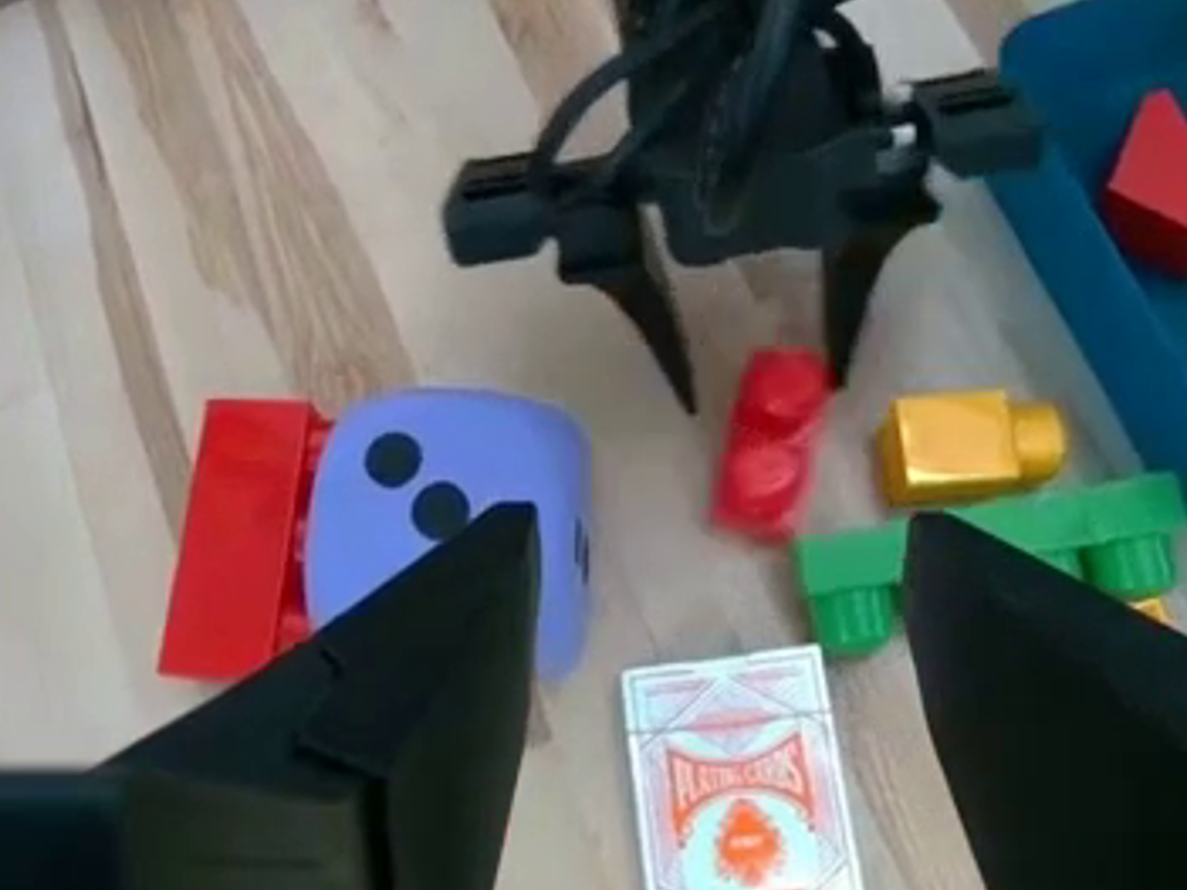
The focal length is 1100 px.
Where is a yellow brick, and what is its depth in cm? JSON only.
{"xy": [968, 445], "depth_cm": 36.6}
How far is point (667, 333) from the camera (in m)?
0.369
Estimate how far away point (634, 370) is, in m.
0.415
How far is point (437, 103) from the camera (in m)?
0.461
